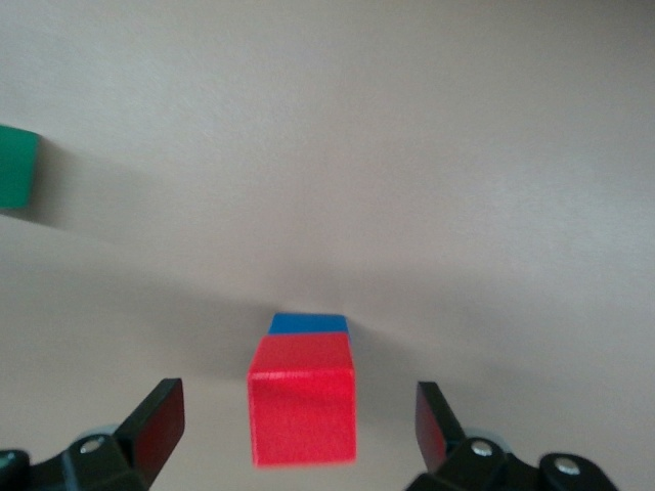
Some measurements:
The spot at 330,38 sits 0.254 meters from the camera.
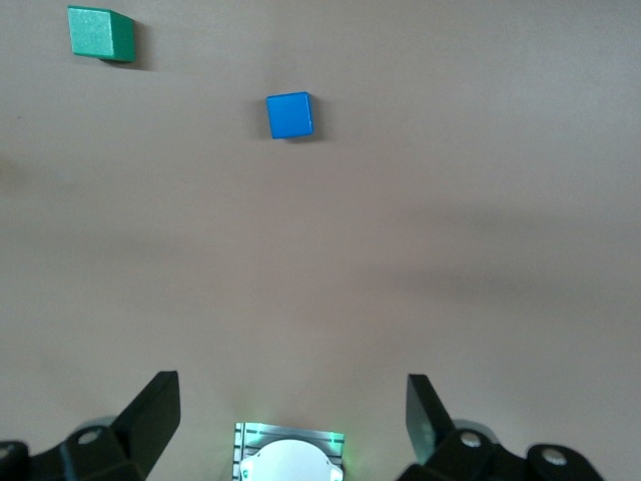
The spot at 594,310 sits 0.590 meters from the camera.
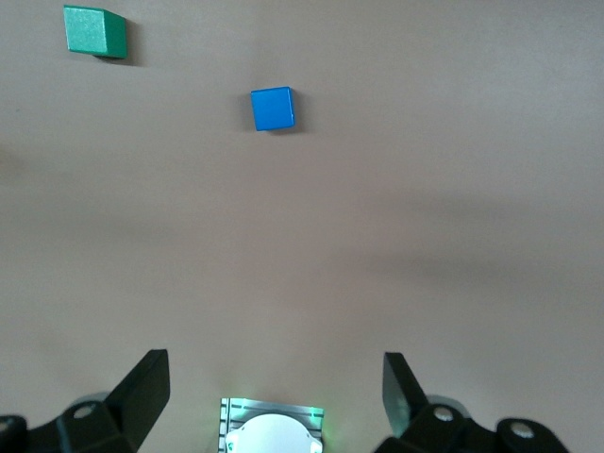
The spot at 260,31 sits 0.474 meters from the camera.
